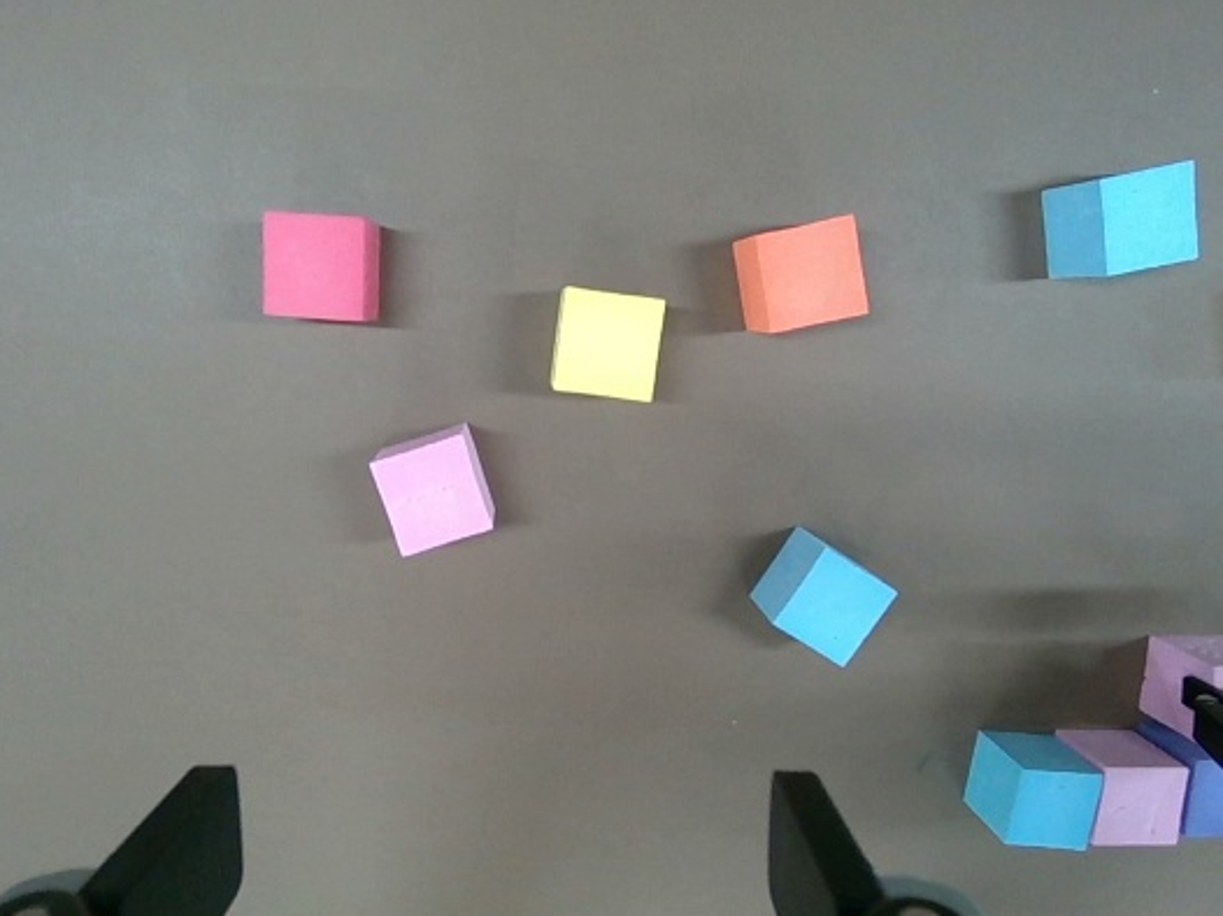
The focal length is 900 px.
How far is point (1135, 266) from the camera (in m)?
0.552
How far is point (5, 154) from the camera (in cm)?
55.9
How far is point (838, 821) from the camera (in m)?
0.132
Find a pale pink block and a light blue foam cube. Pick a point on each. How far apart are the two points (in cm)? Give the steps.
Pale pink block: pixel (1145, 786), depth ≈ 62.5 cm
Light blue foam cube: pixel (819, 598), depth ≈ 58.2 cm
Difference across the image ≈ 27.9 cm
Depth difference = 62.5 − 58.2 = 4.3 cm
Distance = √(difference across the image² + depth difference²) = √(27.9² + 4.3²) = 28.2 cm
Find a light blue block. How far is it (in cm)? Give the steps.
Position in the image: (1031, 786)
Edge pixels: (1023, 844), (1045, 735)
Size in pixels = √((1045 − 1023)² + (844 − 735)²) = 111 px
Actual size ≈ 8.3 cm
Depth = focal length × actual size / size in pixels = 900 × 8.3 / 111 = 67.3 cm
